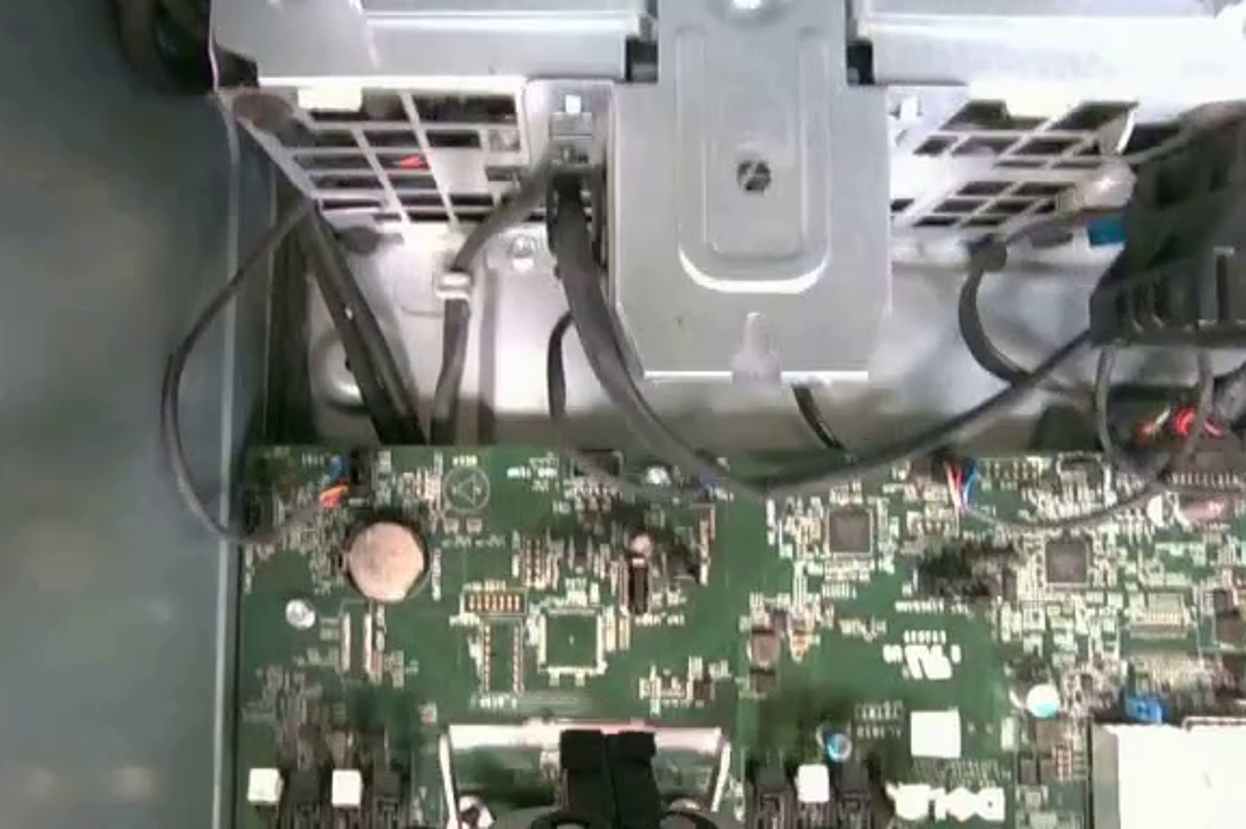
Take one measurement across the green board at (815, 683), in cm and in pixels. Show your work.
Physical size ≈ 26.3 cm
Endpoints: (241, 668), (1234, 694)
Size in the image = √((1234 − 241)² + (694 − 668)²) = 993 px
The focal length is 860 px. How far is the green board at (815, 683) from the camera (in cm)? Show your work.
Distance = focal length × physical size / size in the image = 860 × 26.3 / 993 = 22.8 cm
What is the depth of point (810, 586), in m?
0.23
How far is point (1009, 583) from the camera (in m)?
0.23
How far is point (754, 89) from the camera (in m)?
0.15
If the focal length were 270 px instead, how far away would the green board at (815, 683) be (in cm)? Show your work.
Distance = focal length × physical size / size in the image = 270 × 26.3 / 993 = 7.2 cm
